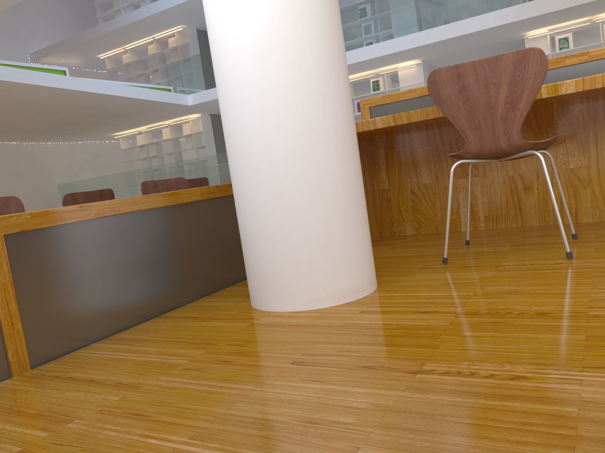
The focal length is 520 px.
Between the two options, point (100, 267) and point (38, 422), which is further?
point (100, 267)

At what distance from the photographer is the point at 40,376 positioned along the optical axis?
51.6 inches

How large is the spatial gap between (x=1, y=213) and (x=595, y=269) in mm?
2279

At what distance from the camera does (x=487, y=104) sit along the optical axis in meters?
1.77

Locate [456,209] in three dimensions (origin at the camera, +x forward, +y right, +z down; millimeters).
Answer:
(2652, 782, -85)

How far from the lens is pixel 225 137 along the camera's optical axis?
1.66 metres

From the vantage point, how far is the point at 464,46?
8.88 metres

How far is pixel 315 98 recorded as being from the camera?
1519 millimetres

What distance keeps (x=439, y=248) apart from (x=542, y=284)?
796mm

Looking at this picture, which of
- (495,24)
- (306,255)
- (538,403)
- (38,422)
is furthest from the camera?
(495,24)

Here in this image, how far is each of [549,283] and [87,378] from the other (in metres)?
1.24

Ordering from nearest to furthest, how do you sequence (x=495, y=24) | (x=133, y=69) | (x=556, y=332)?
(x=556, y=332) < (x=495, y=24) < (x=133, y=69)

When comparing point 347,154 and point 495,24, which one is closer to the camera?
point 347,154

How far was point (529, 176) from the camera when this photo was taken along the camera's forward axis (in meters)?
2.46

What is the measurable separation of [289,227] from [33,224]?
27.6 inches

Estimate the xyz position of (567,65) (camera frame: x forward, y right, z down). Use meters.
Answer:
(2.34, 1.19, -0.72)

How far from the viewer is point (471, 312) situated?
131 centimetres

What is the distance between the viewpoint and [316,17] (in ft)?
4.98

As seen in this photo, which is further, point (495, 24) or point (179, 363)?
point (495, 24)

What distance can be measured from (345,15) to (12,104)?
6.03 metres

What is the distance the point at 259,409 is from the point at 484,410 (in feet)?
1.25

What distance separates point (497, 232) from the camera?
8.04 feet

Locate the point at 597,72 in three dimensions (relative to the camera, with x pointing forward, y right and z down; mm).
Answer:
(2300, 1295, -678)
